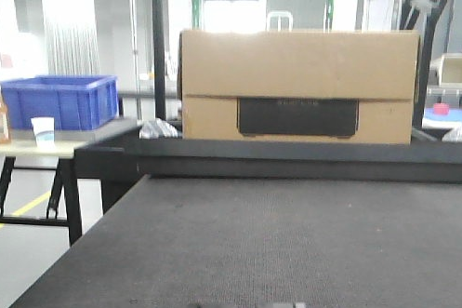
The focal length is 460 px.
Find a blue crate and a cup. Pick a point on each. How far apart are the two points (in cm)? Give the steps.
Blue crate: at (82, 102), depth ≈ 154.0 cm
Cup: at (42, 125), depth ≈ 146.5 cm
Gap across the image ≈ 13.3 cm
Depth gap = 154.0 - 146.5 = 7.5 cm
Total distance = √(gap across the image² + depth gap²) = √(13.3² + 7.5²) = 15.3 cm
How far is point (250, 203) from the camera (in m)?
0.79
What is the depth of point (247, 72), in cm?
90.1
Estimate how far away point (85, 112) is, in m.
1.55
